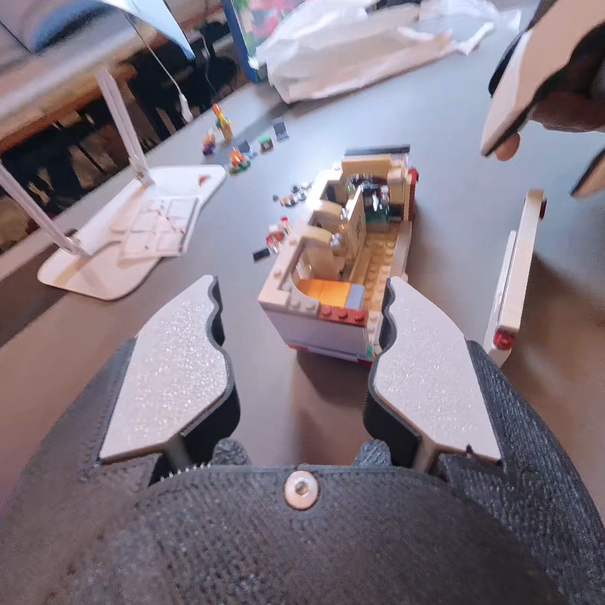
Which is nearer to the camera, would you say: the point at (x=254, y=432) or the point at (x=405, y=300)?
The point at (x=405, y=300)
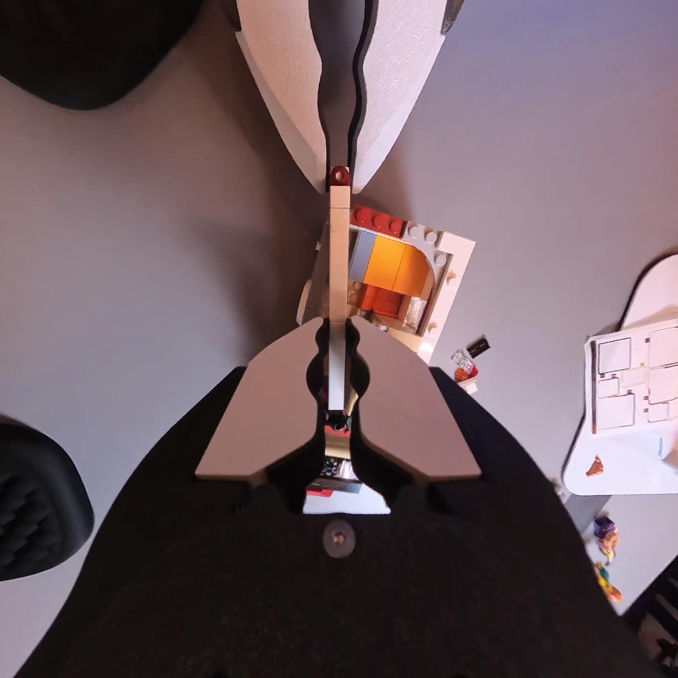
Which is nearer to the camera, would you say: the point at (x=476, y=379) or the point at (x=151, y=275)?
The point at (x=151, y=275)
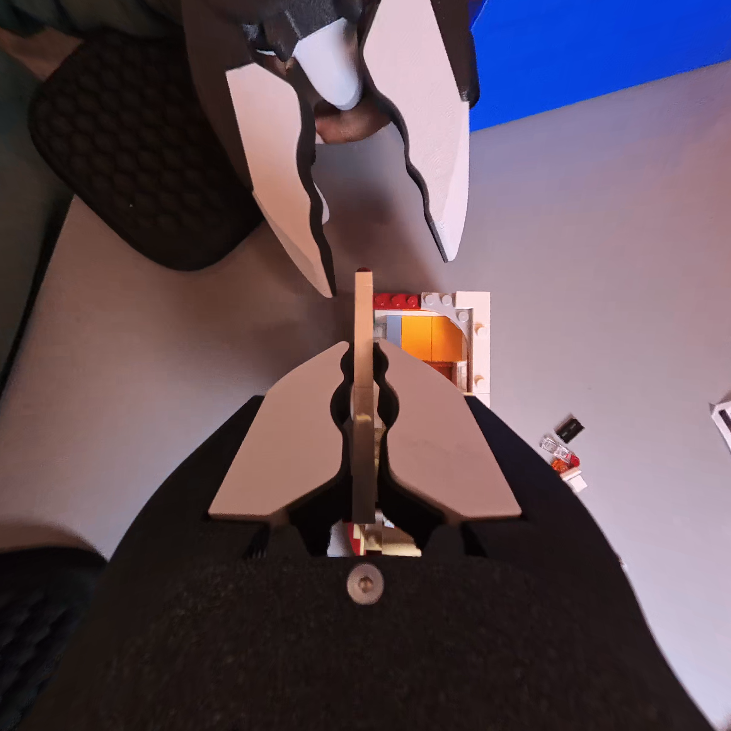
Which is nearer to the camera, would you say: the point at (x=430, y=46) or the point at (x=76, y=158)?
The point at (x=430, y=46)
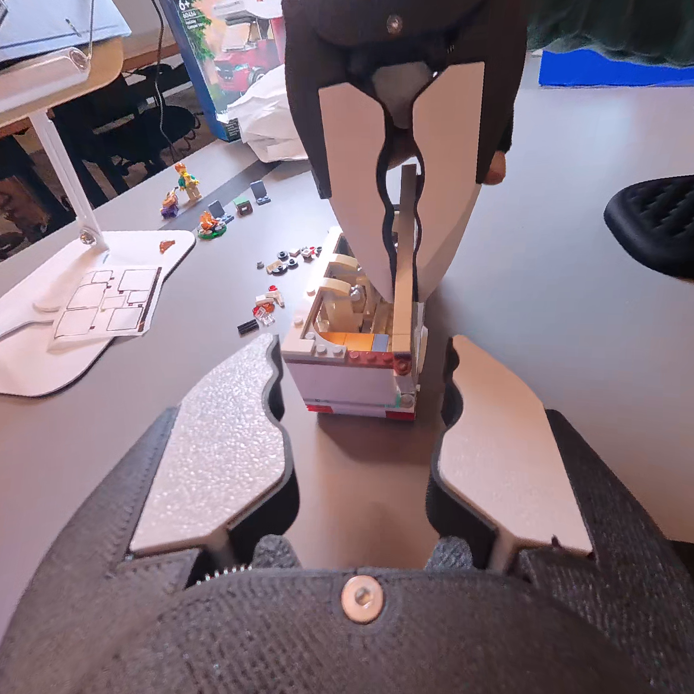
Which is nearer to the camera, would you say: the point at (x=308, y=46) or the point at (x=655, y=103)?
The point at (x=308, y=46)
